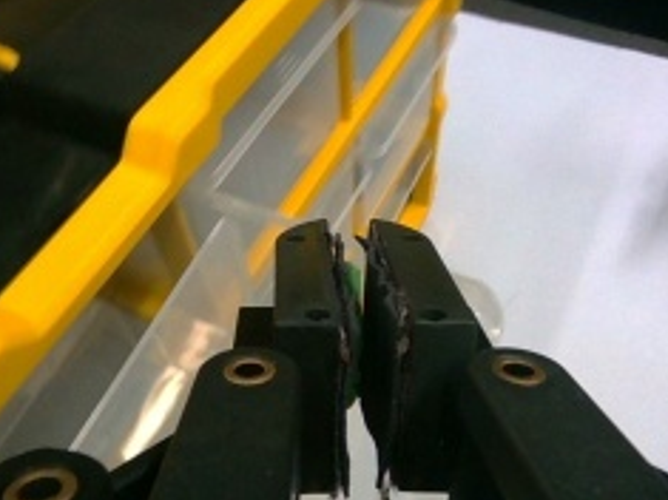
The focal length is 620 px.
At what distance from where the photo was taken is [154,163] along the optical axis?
0.549 ft

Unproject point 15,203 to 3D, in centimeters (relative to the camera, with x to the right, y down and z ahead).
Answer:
(-9.0, -1.3, 16.8)

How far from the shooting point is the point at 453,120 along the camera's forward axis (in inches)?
24.12

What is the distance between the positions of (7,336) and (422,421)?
0.327 feet

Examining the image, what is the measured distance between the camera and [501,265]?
512 mm

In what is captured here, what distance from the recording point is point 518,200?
1.810 feet

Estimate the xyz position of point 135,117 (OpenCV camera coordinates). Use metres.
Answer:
(-0.055, -0.036, 0.167)

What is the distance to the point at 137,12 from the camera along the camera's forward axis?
0.20m

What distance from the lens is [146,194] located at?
6.46 inches

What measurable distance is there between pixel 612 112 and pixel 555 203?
5.30 inches

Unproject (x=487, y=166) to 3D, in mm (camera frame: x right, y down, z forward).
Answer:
(139, -77, 576)

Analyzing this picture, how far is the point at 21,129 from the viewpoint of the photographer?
183 millimetres

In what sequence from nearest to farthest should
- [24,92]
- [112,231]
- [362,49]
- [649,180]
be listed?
[112,231], [24,92], [362,49], [649,180]

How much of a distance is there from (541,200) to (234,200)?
1.403ft

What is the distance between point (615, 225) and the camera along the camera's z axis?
0.53m

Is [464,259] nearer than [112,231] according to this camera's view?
No

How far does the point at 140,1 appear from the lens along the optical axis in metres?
0.20

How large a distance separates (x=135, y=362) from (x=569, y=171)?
1.647 feet

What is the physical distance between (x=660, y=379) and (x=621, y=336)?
0.04 metres

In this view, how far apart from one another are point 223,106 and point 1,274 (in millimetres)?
79

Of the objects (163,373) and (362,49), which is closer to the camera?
(163,373)

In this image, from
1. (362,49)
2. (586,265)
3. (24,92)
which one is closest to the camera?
(24,92)

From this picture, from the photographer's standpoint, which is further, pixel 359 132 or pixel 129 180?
pixel 359 132
